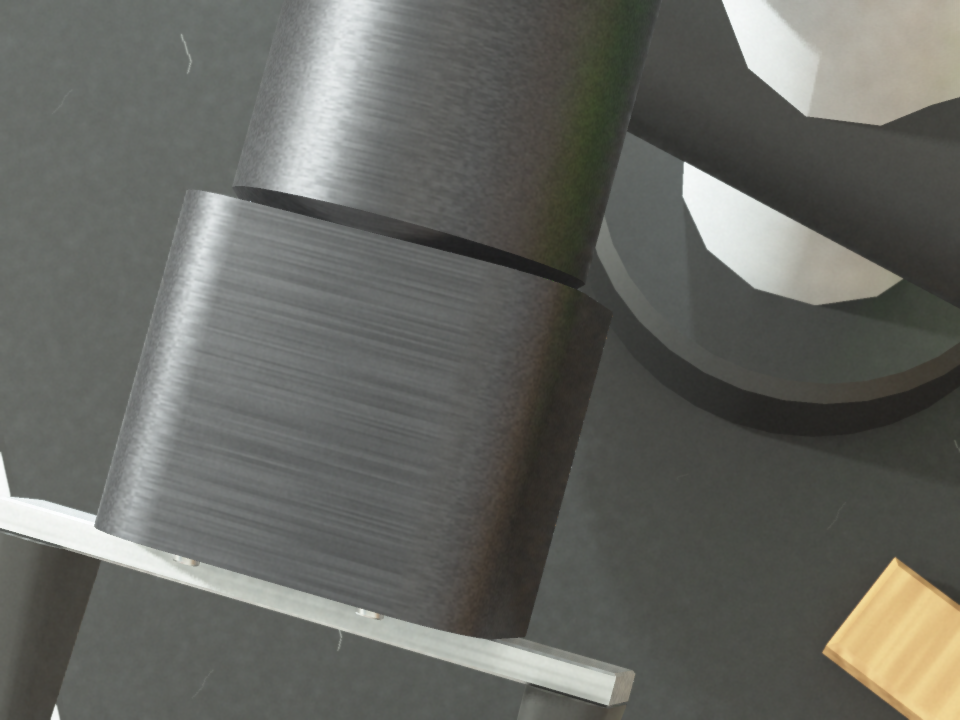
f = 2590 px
### Where along the depth axis is pixel (933, 335), counting from the camera? Report lengths in cm.
66.4 cm

### distance from camera to pixel (842, 396)? Report lengths in cm.
66.1 cm

### Pick the farther one: pixel (653, 272) or pixel (337, 282).
pixel (653, 272)

